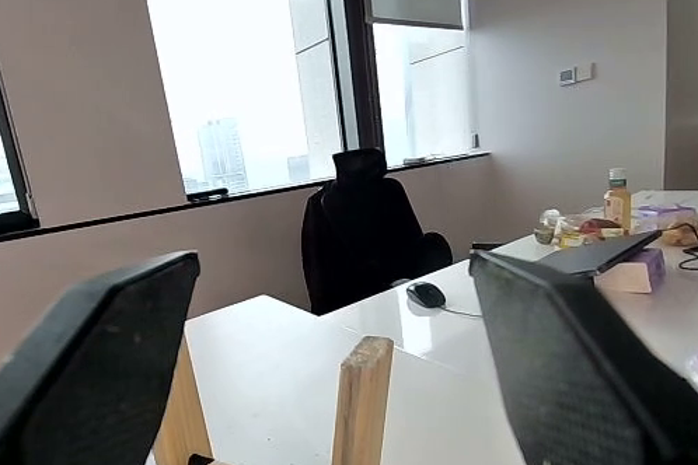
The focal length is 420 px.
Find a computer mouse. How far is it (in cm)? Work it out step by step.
Pixel: (423, 294)
Edge pixels: (408, 285), (443, 303)
Apparent size = √((443 - 408)² + (303 - 285)²) = 39 px
Actual size ≈ 8.8 cm
Distance = focal length × actual size / apparent size = 420 × 8.8 / 39 = 94.8 cm
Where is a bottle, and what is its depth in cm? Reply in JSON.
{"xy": [617, 200], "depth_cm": 116.6}
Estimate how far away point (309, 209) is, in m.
1.65
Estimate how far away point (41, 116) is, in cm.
134.2
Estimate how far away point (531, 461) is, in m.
0.08
